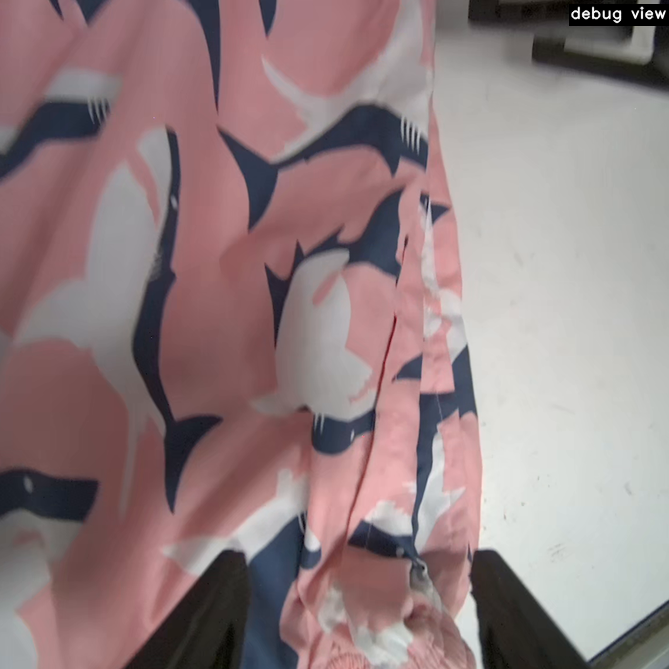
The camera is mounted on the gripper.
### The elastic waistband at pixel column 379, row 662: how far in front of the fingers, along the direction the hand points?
2.7 centimeters

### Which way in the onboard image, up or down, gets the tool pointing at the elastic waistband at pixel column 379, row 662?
down

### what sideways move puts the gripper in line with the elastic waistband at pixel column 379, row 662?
right by 0.6 centimeters

